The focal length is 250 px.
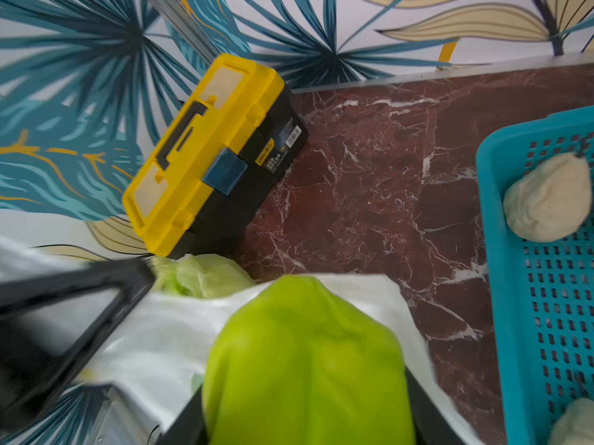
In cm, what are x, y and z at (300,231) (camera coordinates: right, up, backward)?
(0.7, -1.6, -47.8)

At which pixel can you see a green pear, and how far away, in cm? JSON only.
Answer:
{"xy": [304, 366], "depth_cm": 6.2}

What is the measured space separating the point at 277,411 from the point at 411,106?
493mm

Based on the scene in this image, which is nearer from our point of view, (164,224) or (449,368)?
(449,368)

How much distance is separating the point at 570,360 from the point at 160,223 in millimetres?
552

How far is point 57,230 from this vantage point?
1.593 ft

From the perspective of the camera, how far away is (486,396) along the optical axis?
0.274 metres

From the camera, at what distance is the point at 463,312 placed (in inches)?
12.14

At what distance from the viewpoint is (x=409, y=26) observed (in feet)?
1.333

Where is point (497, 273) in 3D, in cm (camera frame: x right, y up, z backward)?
(18.5, -4.4, -22.3)

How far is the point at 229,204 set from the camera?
483 millimetres

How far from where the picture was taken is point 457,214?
346 millimetres

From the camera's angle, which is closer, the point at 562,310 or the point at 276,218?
the point at 562,310

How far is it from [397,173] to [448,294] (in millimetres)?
190

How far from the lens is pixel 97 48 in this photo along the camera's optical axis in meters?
0.479

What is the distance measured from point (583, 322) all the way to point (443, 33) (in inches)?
16.41

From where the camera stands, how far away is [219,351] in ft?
0.217

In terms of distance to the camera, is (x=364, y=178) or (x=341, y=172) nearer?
(x=364, y=178)
